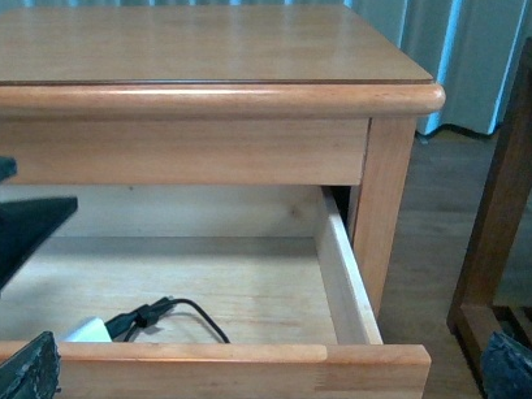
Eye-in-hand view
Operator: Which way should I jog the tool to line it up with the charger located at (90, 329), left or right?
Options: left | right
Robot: left
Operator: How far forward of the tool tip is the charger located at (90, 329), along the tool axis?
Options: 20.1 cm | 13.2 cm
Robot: 20.1 cm
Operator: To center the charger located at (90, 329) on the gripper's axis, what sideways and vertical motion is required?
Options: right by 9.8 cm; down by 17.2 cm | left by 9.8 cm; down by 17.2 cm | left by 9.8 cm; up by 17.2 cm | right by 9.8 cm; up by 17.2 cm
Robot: left by 9.8 cm; down by 17.2 cm
